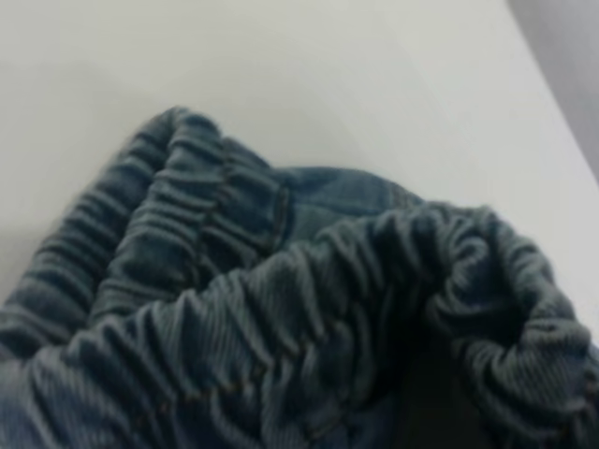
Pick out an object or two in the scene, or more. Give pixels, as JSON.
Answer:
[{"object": "waistband", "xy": [281, 309]}]

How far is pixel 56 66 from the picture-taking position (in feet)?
0.443

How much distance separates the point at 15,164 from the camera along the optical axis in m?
0.124

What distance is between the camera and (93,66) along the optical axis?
140 mm

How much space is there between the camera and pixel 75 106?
13.5 cm
